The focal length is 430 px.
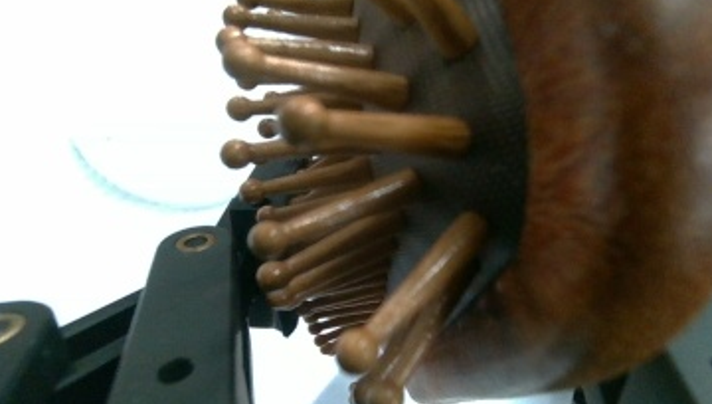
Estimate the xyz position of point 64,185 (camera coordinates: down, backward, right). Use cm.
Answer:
(-0.9, -23.4, -15.7)

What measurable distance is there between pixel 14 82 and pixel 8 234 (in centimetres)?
10.6

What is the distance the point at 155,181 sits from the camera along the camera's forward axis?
261 mm

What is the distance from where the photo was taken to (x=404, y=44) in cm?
7.8

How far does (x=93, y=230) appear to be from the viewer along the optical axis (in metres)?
0.228

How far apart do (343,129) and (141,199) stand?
0.747ft

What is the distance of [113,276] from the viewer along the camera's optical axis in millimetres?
219

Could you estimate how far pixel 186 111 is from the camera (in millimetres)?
315

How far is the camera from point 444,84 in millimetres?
69

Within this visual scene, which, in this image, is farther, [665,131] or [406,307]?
[406,307]

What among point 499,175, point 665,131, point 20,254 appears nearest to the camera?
point 665,131

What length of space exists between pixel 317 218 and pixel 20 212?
8.19 inches

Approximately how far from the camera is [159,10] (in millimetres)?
370

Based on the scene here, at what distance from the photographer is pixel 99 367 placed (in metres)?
0.068

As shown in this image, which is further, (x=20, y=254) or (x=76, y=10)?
(x=76, y=10)

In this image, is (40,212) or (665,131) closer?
(665,131)

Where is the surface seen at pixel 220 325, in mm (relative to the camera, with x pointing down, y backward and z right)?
(19, -65, -21)

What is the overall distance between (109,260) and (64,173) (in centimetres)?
5.8

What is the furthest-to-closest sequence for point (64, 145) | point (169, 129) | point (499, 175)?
point (169, 129), point (64, 145), point (499, 175)

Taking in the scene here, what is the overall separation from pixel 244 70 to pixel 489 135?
0.039 meters

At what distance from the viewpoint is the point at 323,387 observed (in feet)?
0.794

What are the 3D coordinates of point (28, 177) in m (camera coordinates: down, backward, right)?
(-0.013, -0.227, -0.170)

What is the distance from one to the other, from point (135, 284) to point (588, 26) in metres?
0.234
